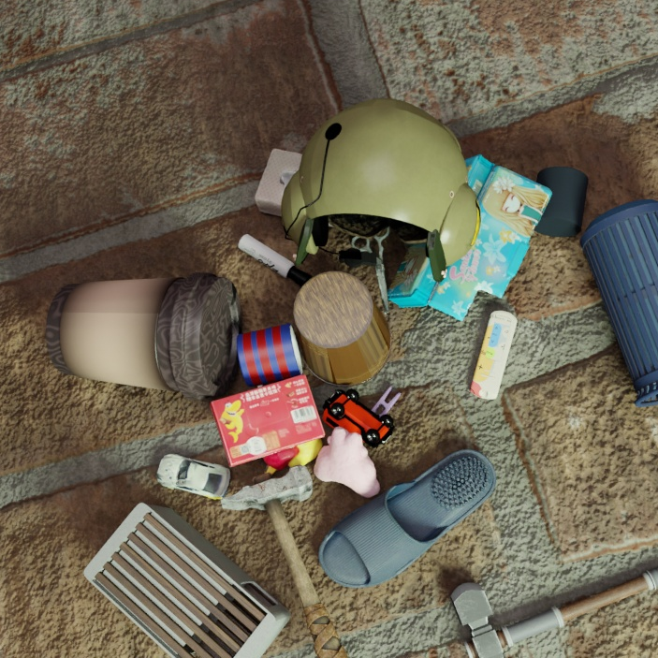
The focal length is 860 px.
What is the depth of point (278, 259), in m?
1.24
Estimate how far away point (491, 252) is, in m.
1.14
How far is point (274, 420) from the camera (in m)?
1.13
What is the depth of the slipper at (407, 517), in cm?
111.6
